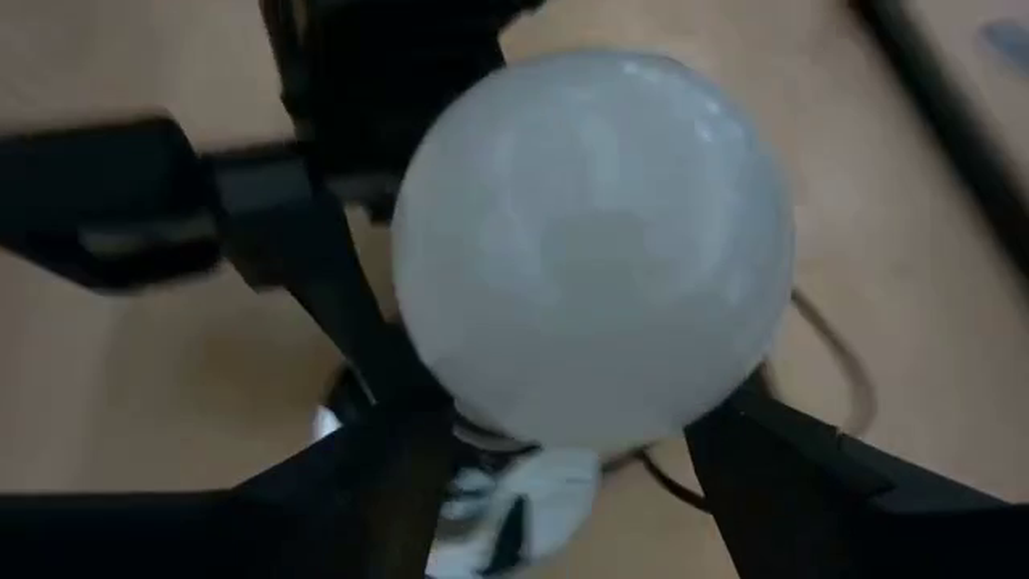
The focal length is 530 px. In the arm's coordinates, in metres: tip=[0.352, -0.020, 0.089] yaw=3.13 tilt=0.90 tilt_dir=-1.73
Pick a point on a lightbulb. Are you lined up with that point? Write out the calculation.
Lightbulb: pixel (595, 225)
Spot straight below the gripper: (569, 381)
Offset right in the image ≈ -0.009 m, ignoring height (the point only appears right of the landing spot because of the viewpoint)
Offset up in the image ≈ 0.004 m
Image right, in the arm's axes = (cos(yaw), sin(yaw)) = (cos(3.13), sin(3.13)) = (-1.000, 0.012)
Image up, in the arm's axes = (-sin(yaw), cos(yaw)) = (-0.012, -1.000)
Move = offset right × image right + offset up × image up = -0.009 × (-1.000, 0.012) + 0.004 × (-0.012, -1.000) = (0.009, -0.004) m
Goal = tip + move = (0.352, -0.020) + (0.009, -0.004) = (0.361, -0.024) m
Length of the move = √(0.009² + (-0.004)²) = 0.010 m
Lined up (within 0.02 m)? 0.010 < 0.02, so yes
